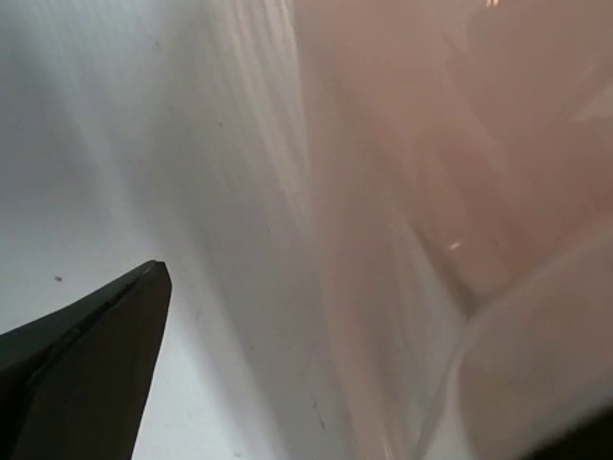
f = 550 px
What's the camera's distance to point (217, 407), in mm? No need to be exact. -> 296
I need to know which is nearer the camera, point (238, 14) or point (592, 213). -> point (238, 14)
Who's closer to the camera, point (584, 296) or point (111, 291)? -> point (111, 291)
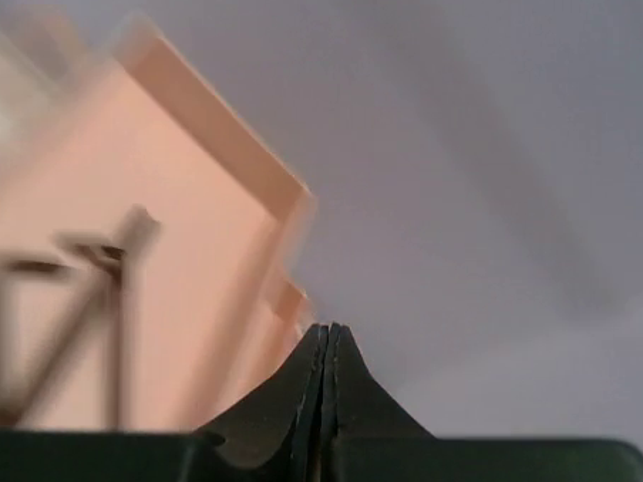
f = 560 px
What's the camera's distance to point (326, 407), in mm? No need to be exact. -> 90
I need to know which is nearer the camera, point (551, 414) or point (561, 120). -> point (561, 120)
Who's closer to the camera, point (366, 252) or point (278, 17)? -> point (278, 17)
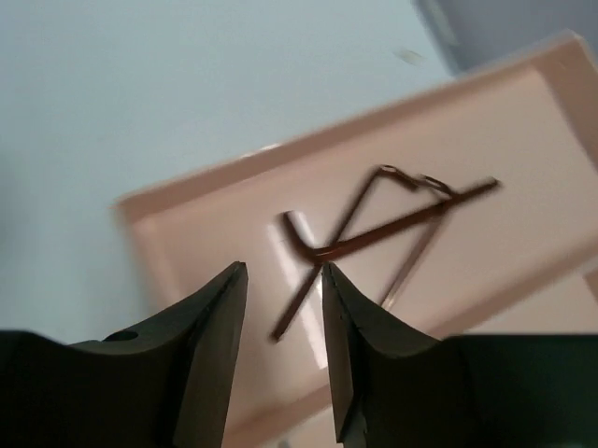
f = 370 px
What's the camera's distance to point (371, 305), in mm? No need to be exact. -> 100
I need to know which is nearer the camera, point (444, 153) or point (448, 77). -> point (444, 153)
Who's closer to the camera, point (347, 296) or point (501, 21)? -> point (347, 296)
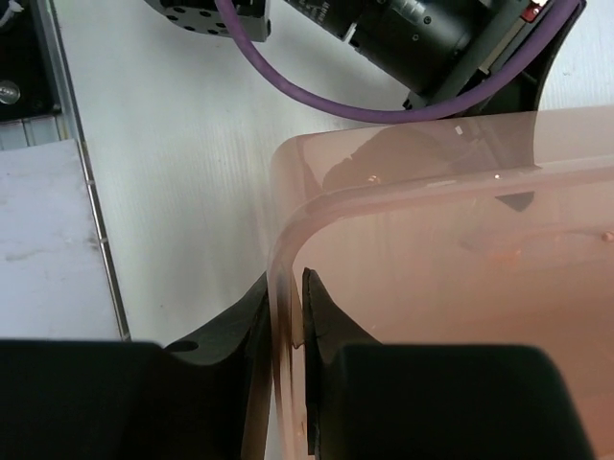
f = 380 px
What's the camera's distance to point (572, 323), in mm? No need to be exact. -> 267
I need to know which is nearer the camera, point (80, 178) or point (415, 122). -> point (415, 122)
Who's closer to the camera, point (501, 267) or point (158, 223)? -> point (501, 267)
